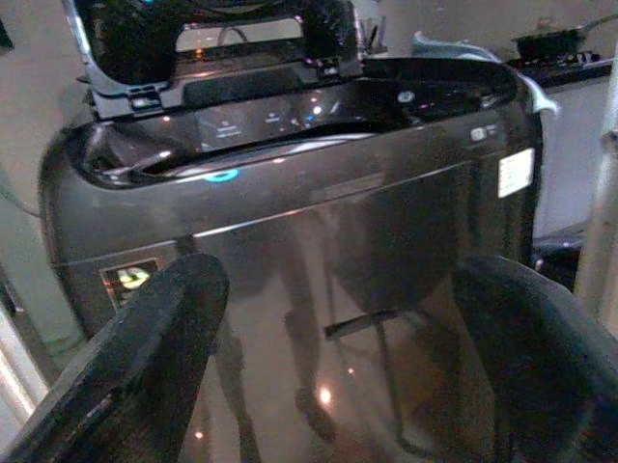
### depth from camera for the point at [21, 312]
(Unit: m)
0.322 m

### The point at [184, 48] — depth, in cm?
64.9 cm

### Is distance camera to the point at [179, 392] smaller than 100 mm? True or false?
True

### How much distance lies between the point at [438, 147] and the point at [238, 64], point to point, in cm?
40.5 cm

